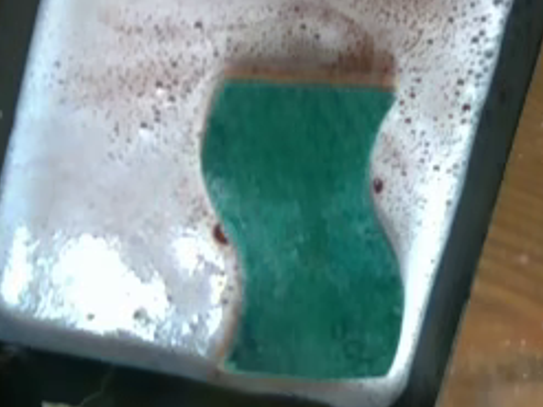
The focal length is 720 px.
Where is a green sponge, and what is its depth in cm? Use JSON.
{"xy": [289, 135], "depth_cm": 27.5}
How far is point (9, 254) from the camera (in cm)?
27.1
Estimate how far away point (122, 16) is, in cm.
26.6
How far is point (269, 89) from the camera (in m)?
0.27
